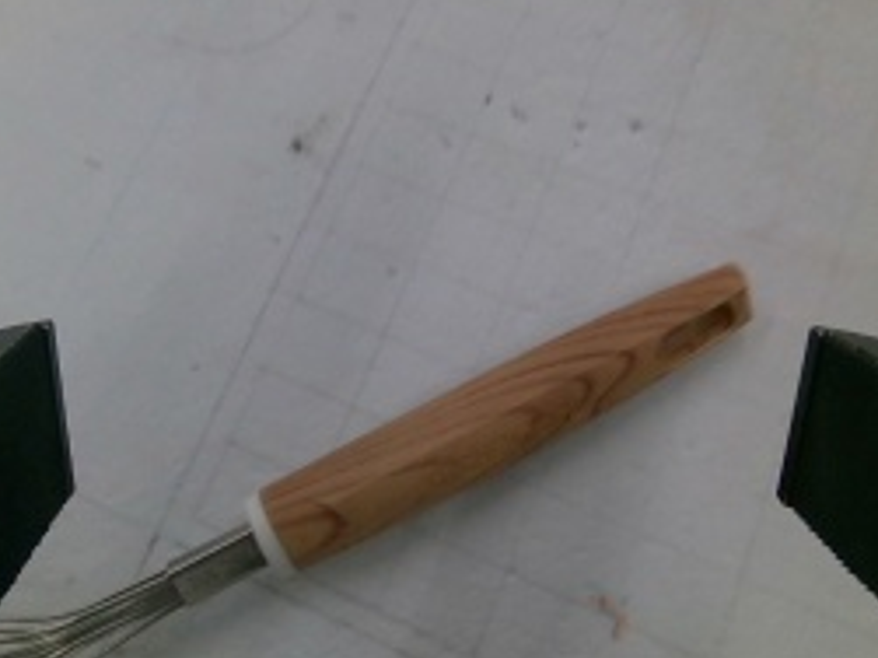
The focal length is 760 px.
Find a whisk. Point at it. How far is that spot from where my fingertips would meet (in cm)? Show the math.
Where the fingertips would meet: at (414, 365), depth: about 11.4 cm
Whisk: at (484, 428), depth: about 16.0 cm
Forward = object depth - fingertip depth = 16.0 - 11.4 = 4.6 cm
Right of the fingertips: about 1.9 cm
Down from the fingertips: about 1.6 cm
Total distance = sqrt(forward^2 + right^2 + down^2) = sqrt(4.6^2 + 1.9^2 + 1.6^2) = 5.2 cm
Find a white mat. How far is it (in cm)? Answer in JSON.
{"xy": [134, 106], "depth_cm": 20.9}
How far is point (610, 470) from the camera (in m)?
0.173
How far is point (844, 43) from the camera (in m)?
0.200
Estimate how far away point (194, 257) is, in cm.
19.5
